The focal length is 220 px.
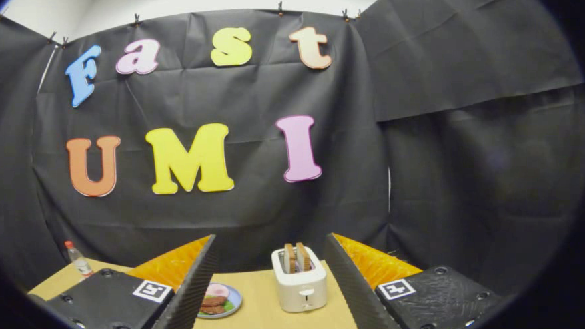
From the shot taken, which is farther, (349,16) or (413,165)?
(349,16)

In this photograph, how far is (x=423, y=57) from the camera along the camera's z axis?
646 millimetres

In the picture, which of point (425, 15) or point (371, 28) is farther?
point (371, 28)

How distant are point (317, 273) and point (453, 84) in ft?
2.680

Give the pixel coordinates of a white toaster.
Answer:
(299, 287)

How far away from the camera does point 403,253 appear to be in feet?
2.776

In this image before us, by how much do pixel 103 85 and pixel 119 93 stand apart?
0.137m

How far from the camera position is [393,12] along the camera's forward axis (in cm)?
69.3

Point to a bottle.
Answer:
(79,259)

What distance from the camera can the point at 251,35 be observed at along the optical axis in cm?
93.9

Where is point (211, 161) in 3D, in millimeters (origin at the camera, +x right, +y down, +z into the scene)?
(-324, -8, 818)

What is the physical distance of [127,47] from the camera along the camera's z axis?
698 mm

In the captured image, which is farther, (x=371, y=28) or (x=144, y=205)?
(x=371, y=28)

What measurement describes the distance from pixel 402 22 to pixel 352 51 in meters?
0.369

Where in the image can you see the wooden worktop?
(271, 317)

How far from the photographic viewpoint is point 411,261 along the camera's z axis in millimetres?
781

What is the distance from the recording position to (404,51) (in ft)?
2.399

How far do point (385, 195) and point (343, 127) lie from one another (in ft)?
1.381

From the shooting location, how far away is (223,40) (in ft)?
2.929

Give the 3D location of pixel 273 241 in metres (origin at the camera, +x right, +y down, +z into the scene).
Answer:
(-0.074, 0.377, 0.860)
